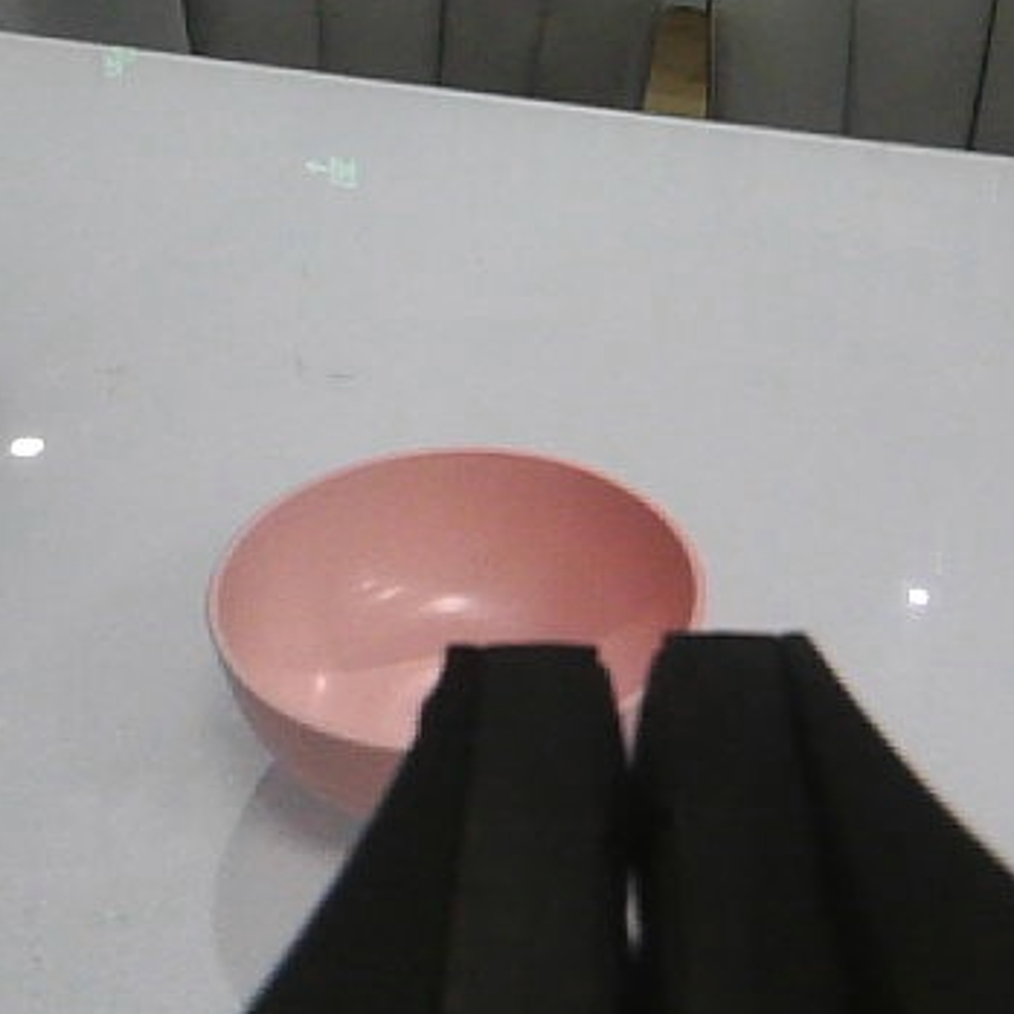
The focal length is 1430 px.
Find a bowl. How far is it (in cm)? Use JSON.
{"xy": [393, 562], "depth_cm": 44.0}
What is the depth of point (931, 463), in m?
0.568
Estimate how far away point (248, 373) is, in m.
0.604
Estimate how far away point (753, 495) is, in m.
0.540
